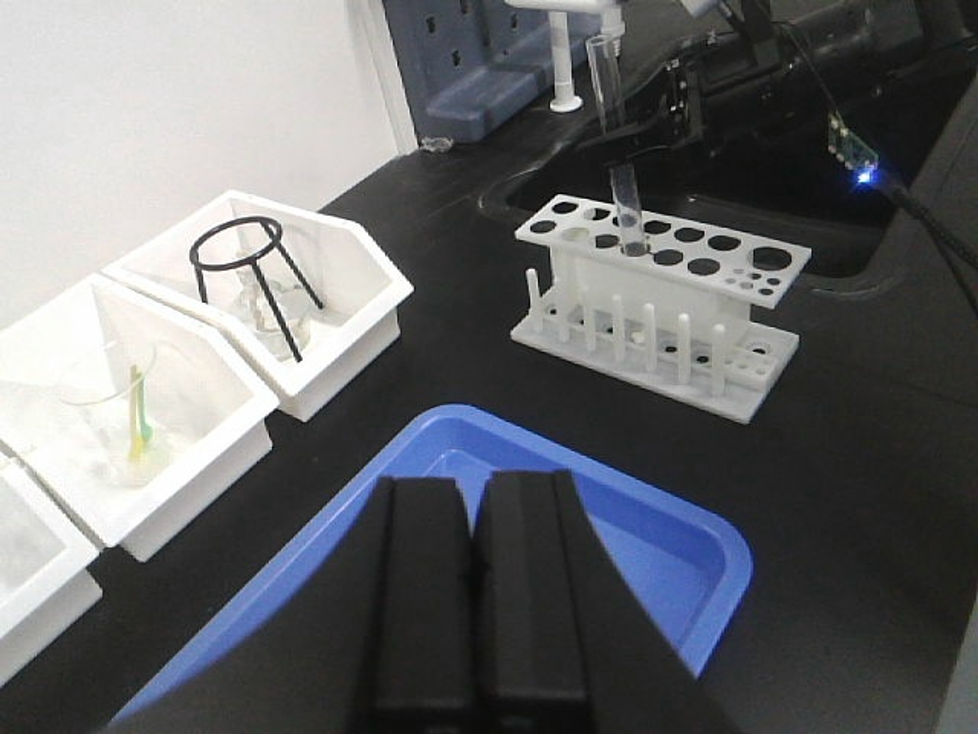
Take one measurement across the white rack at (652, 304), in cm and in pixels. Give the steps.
Physical size ≈ 13.7 cm
Edge pixels: (634, 382), (674, 217)
Size in the image = √((674 - 634)² + (382 - 217)²) = 170 px
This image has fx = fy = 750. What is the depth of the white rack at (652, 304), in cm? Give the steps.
Distance = focal length · physical size / size in the image = 750 · 13.7 / 170 = 60.4 cm
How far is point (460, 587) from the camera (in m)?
0.094
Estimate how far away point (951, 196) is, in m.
0.730
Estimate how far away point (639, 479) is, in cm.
54.2
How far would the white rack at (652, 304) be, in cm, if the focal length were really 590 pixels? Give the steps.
Distance = focal length · physical size / size in the image = 590 · 13.7 / 170 = 47.5 cm
